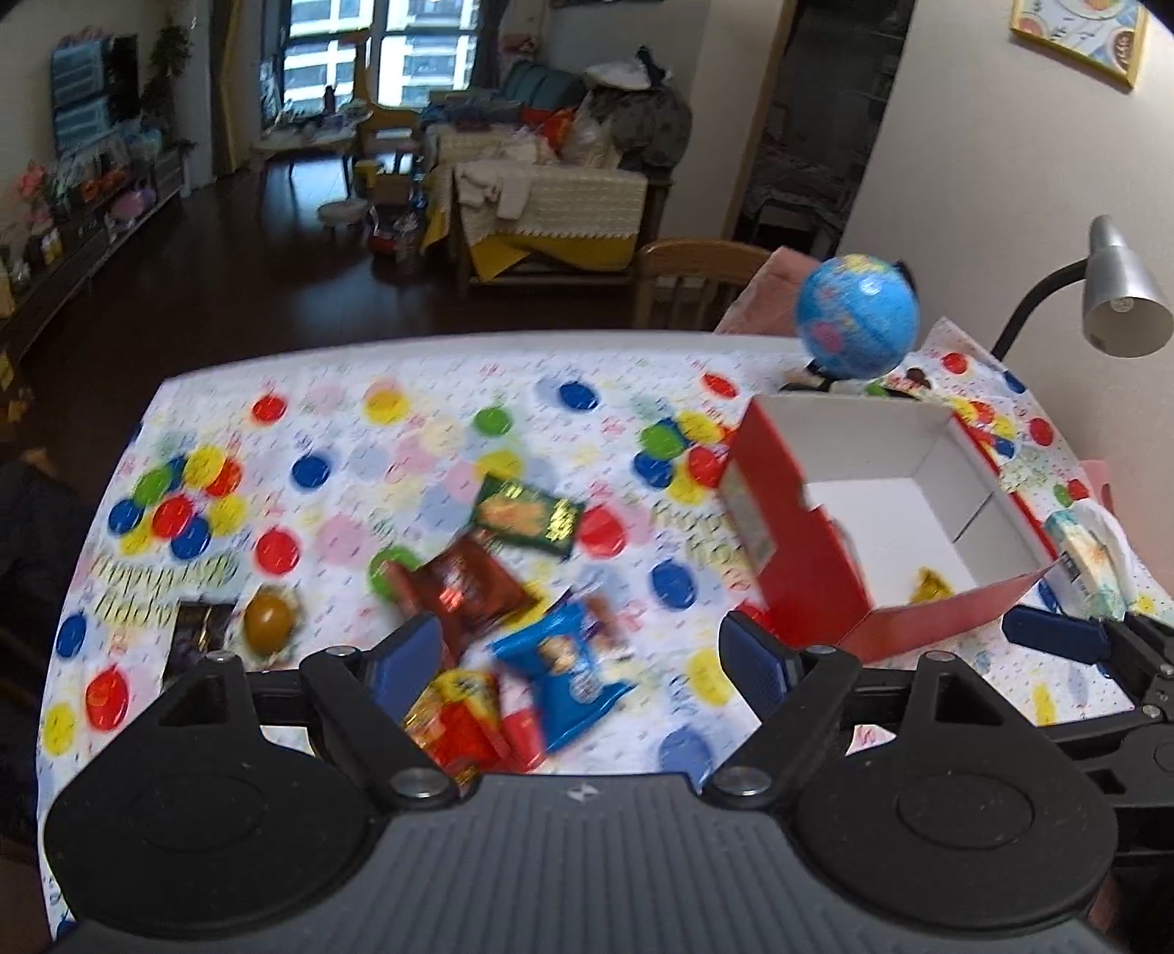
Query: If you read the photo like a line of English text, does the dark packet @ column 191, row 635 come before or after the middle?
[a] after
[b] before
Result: b
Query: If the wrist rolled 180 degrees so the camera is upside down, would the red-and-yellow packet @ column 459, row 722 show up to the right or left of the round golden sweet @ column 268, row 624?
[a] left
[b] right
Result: a
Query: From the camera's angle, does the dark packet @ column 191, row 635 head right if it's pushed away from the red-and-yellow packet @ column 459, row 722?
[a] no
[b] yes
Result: a
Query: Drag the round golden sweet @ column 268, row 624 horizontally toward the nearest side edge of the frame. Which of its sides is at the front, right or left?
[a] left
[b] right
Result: a
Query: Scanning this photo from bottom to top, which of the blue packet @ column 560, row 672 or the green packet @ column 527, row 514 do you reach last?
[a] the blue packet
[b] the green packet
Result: b
